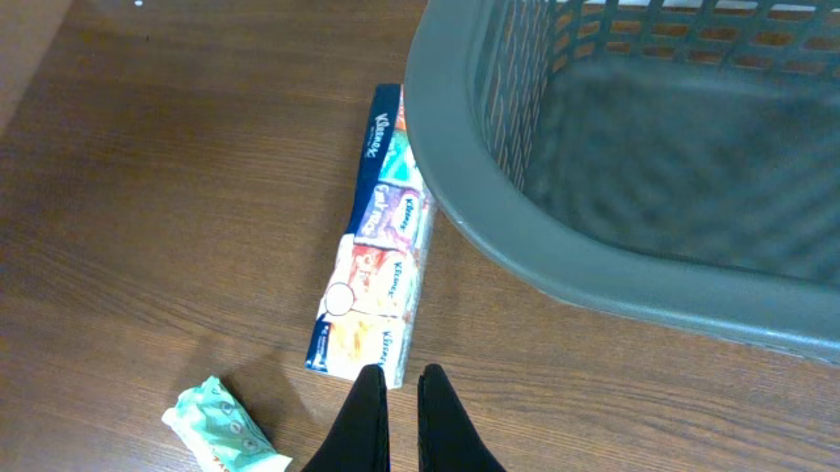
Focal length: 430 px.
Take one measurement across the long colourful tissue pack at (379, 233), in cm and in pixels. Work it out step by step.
Real size ≈ 7.2 cm
Endpoints: (348, 226), (428, 245)
Apparent size = √((428 - 348)² + (245 - 226)²) = 82 px
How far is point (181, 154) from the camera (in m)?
0.486
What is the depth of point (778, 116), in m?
0.357
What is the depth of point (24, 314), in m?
0.457
